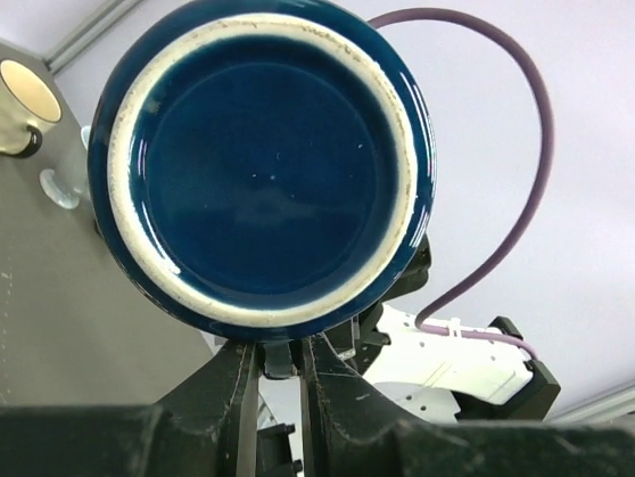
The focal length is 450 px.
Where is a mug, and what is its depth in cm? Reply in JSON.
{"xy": [22, 110], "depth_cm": 52.0}
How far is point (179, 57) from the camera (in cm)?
9.6
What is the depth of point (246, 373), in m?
0.099
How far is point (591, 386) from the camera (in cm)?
74.8
